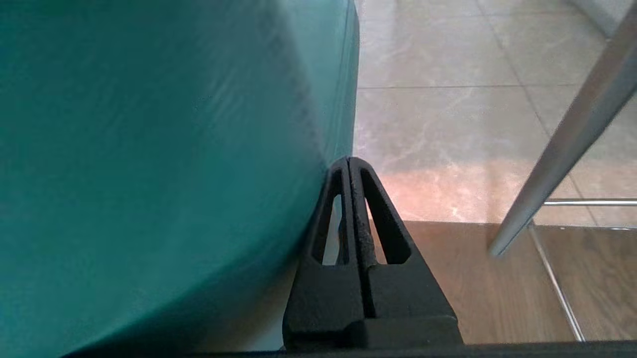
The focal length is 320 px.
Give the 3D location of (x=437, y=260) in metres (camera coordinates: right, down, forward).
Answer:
(0.278, 0.191, 0.757)

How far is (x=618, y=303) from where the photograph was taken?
66.4 centimetres

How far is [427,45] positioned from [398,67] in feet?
0.72

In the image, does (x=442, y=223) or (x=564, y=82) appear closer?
(x=442, y=223)

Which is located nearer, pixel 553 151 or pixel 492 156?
pixel 553 151

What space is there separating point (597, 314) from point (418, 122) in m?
0.69

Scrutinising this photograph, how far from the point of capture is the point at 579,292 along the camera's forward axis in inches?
26.94

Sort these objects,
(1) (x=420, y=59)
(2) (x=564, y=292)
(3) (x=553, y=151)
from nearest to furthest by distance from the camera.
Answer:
(3) (x=553, y=151) < (2) (x=564, y=292) < (1) (x=420, y=59)

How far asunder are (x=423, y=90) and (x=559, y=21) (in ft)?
2.69

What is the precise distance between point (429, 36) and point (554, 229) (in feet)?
3.35

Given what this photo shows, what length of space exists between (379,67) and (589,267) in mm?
968

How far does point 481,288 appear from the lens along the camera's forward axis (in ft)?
2.32

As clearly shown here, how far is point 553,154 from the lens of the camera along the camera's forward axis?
1.667 feet

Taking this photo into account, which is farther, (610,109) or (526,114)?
(526,114)

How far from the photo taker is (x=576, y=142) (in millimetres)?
469

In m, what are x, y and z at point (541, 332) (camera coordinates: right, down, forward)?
(0.452, 0.312, 0.644)

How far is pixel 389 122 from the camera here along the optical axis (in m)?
1.10

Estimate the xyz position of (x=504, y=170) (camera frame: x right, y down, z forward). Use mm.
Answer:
(533, -28, 917)

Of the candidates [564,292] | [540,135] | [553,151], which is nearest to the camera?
[553,151]

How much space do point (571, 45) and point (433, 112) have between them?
28.74 inches

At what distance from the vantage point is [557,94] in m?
1.11

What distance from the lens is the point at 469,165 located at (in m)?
0.94

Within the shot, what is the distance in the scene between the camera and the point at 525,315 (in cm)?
66.6
